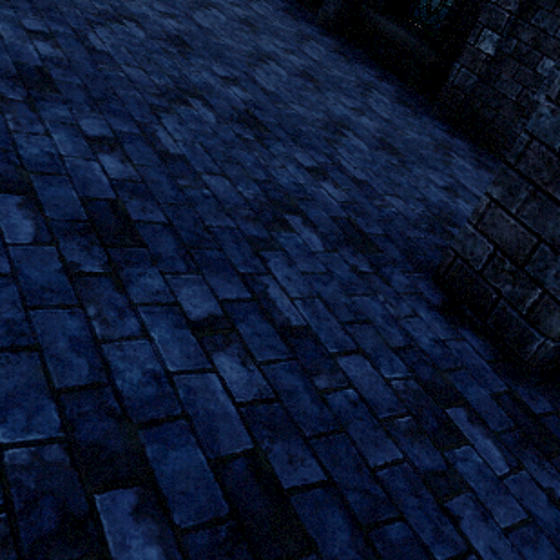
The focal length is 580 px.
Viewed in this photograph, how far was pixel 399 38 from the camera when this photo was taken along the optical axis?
317 inches

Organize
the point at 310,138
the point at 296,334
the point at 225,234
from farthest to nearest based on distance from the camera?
the point at 310,138 → the point at 225,234 → the point at 296,334

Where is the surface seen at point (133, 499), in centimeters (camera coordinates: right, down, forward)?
(-40, 61, 161)

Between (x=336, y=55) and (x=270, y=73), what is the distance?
2.42 m

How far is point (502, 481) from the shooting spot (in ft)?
7.26

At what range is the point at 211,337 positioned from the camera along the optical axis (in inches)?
89.8

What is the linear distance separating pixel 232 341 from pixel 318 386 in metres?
0.38

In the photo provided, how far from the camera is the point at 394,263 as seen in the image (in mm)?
3428

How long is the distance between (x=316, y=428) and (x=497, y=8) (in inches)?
251

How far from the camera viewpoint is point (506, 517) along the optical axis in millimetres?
2058

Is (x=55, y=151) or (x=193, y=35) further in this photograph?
(x=193, y=35)

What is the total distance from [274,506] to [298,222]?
76.4 inches

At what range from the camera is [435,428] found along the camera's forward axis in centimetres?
233

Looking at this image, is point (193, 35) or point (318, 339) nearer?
point (318, 339)

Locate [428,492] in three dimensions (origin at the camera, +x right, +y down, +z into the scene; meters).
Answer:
(0.54, 0.77, 2.02)

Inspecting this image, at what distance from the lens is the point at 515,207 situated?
118 inches

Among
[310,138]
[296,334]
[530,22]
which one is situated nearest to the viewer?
[296,334]

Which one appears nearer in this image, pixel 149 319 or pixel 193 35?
pixel 149 319

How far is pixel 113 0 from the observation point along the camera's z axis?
5.66 m

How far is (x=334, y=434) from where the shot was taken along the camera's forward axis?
209 cm

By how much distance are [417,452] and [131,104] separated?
2.85 meters

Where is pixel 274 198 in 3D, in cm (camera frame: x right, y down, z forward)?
(-2, -48, 353)

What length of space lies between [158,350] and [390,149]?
3.80 m
